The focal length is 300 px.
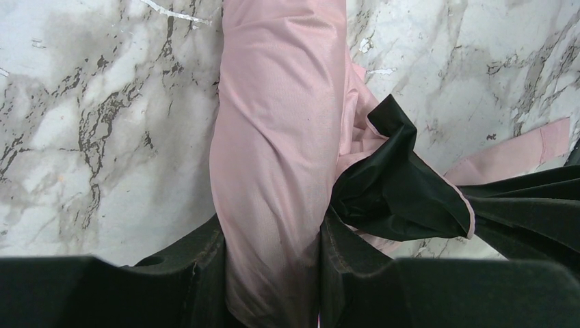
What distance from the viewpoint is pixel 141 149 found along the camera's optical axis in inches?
5.26

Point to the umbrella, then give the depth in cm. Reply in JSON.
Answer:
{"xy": [273, 137], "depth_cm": 9.5}

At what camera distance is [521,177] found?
0.558ft

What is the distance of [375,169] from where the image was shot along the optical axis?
0.120m

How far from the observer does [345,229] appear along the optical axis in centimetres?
10.1

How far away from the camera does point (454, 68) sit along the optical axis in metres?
0.186

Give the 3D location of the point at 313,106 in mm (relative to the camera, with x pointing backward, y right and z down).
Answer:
(-97, 7, -20)

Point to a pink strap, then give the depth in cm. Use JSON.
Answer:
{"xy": [520, 154], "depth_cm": 22.2}

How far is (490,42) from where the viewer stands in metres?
0.192

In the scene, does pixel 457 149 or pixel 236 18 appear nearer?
pixel 236 18

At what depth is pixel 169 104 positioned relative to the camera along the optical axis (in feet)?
0.439

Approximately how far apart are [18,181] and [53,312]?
12.4cm

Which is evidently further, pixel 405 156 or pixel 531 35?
pixel 531 35

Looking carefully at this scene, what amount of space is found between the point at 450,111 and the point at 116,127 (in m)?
0.192

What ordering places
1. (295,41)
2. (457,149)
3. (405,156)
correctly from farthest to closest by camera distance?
(457,149)
(405,156)
(295,41)

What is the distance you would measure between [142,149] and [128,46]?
4.4 cm

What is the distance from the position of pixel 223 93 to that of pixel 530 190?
0.525 feet

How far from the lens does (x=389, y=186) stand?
0.408 feet

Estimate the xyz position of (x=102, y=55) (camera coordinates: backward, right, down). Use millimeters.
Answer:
(-121, -79, -46)
